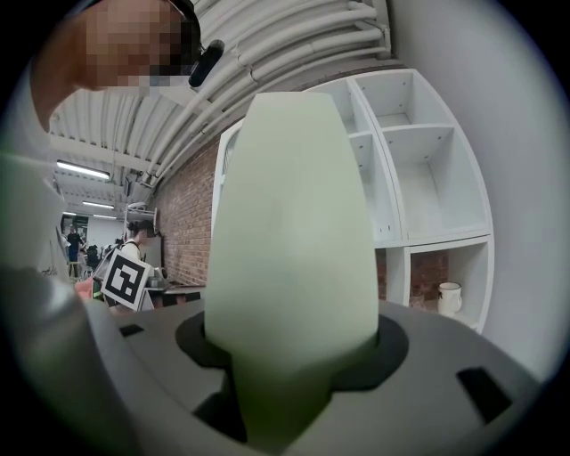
**Question:** Using depth, how far is point (349, 109) from point (193, 223) (centimeters)?
**Answer:** About 161.5 cm.

**Question:** What's the difference between how far point (165, 245) is and how far point (387, 129) is from the camera (centimeters)?
**Answer:** About 144.0 cm.

**Question:** farther from camera: point (387, 165) or point (167, 237)?
**Answer:** Point (167, 237).

**Question:** Camera-to-point (207, 131) range (centimeters)?
**Answer:** About 117.2 cm.

**Question:** How far is point (193, 223) from where the picture was taken (centimeters)?
**Answer:** About 127.7 cm.

